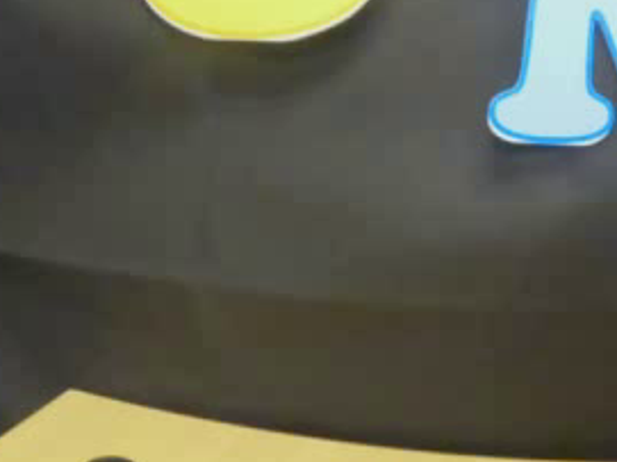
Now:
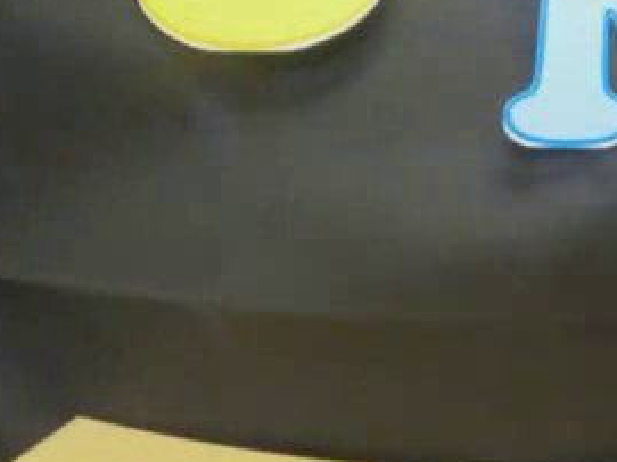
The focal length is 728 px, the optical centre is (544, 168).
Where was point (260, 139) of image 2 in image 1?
[253, 127]
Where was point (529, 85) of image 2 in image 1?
[515, 82]
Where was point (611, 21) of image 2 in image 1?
[597, 22]
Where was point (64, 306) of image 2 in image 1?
[60, 283]
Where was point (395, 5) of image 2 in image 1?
[387, 0]
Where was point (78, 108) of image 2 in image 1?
[78, 92]
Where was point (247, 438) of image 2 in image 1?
[232, 414]
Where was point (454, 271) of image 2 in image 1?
[436, 260]
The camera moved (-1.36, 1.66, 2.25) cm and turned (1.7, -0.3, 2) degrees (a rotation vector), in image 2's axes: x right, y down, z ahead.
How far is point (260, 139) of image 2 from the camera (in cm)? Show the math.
In image 1: (253, 127)
Lens distortion: too large to triangulate
Estimated depth: about 68.2 cm
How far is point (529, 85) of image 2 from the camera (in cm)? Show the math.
In image 1: (515, 82)
Lens distortion: too large to triangulate
Estimated depth: about 70.1 cm
